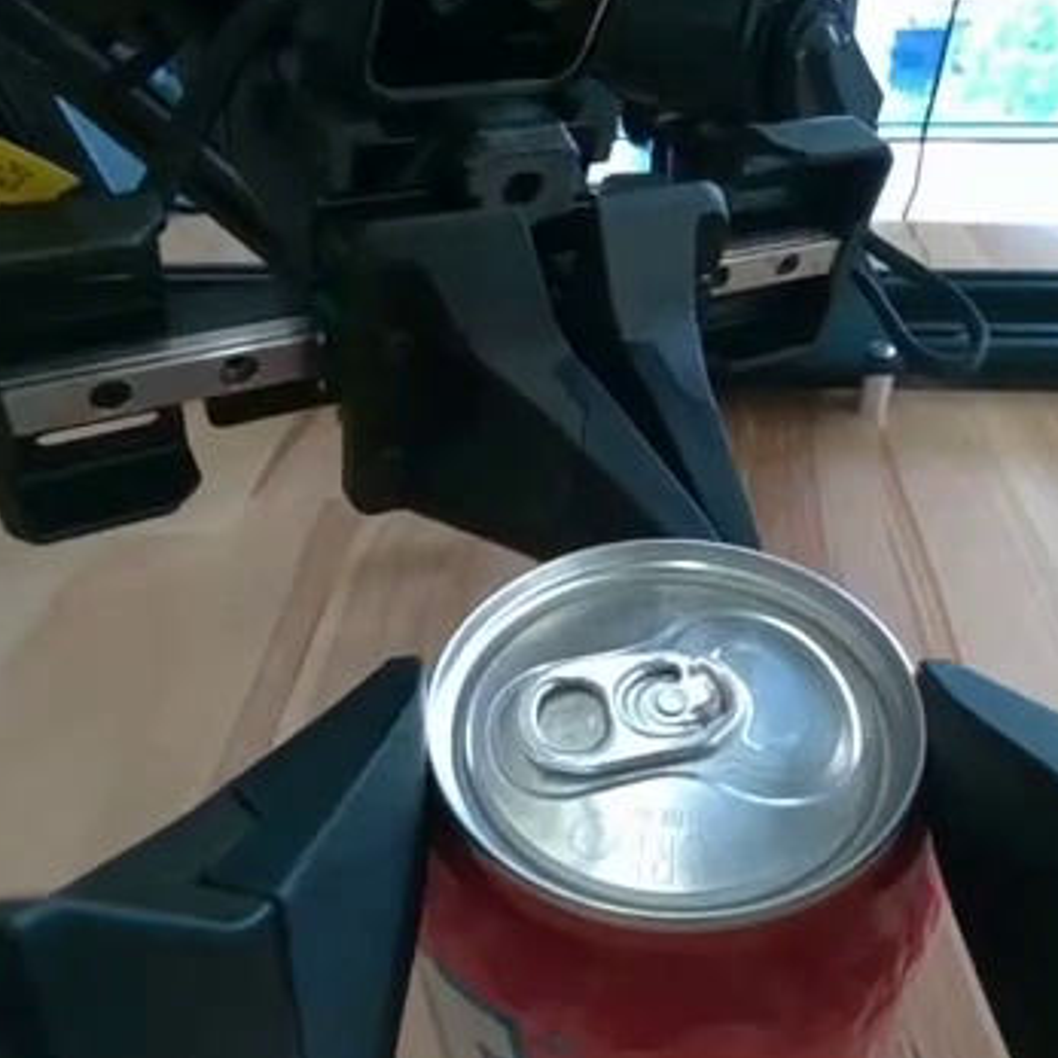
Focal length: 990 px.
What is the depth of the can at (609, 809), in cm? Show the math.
Real span ≈ 4.4 cm
Opposite edges: (440, 809), (916, 809)
Span in the image = 916 - 440 = 476 px
Depth = focal length × real span / span in the image = 990 × 4.4 / 476 = 9.2 cm
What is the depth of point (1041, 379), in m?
0.396
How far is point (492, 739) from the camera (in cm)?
9.7
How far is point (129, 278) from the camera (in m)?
0.142
